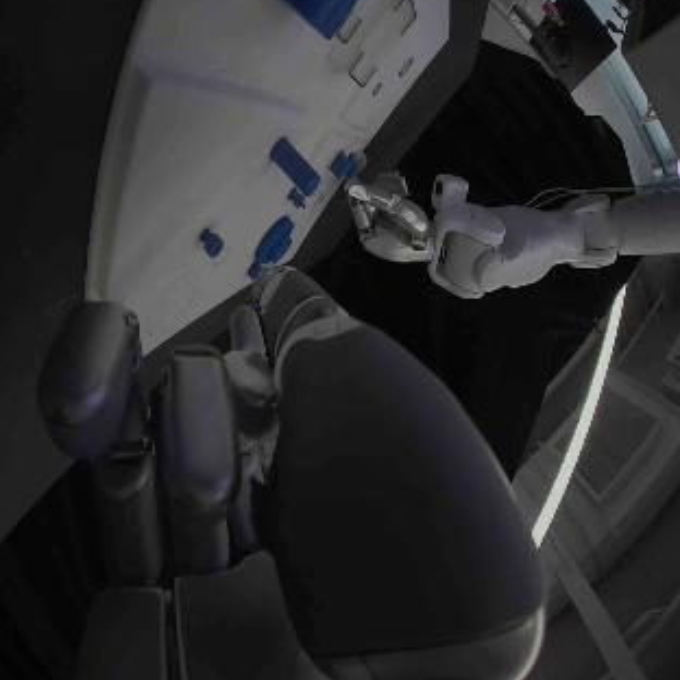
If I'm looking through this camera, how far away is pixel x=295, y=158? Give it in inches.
7.5 inches from the camera.
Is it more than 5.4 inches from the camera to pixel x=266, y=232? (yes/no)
yes
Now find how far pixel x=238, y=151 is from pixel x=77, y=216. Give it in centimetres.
Best guess: 9.8 centimetres.
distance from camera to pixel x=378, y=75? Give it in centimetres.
Around 24.7 centimetres.
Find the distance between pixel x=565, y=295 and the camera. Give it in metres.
Maybe 1.080 metres.
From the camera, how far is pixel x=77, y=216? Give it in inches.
4.2 inches, roughly.
